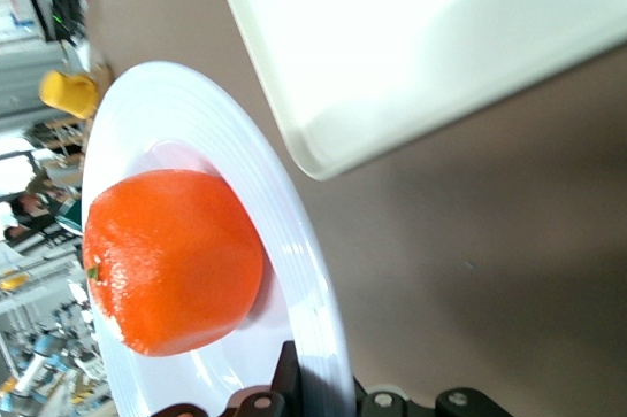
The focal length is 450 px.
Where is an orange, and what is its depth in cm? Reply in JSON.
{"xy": [174, 247], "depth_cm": 15.7}
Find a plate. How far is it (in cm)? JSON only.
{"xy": [163, 117], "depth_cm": 17.5}
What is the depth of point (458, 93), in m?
0.234
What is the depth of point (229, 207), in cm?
17.4
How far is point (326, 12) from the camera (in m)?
0.295
